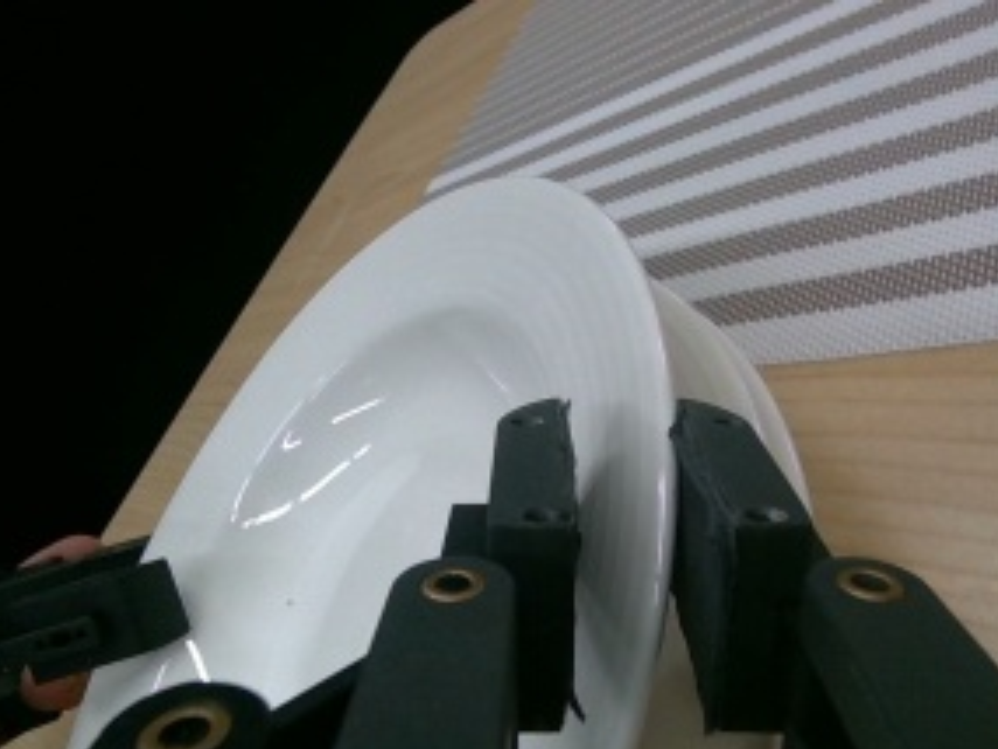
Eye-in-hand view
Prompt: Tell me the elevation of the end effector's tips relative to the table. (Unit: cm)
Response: 6.2 cm

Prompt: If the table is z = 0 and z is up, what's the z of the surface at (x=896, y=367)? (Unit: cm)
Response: 0.0 cm

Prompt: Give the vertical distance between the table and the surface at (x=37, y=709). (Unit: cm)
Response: 5.6 cm

